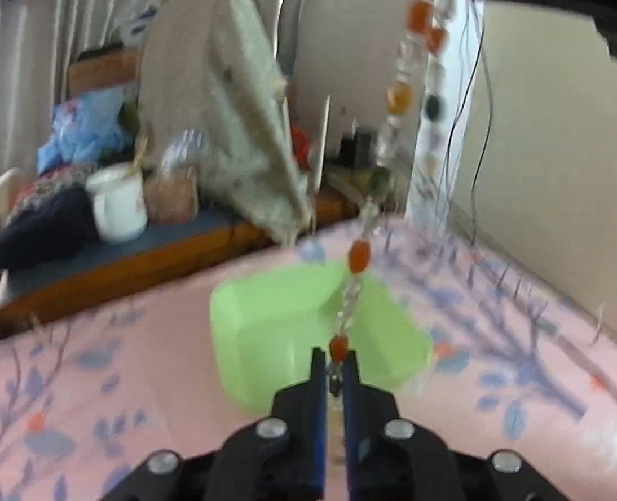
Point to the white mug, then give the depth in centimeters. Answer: (x=118, y=205), 41.9 centimetres
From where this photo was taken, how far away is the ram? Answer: can't see any ram
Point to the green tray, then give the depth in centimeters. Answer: (x=280, y=318), 37.4 centimetres
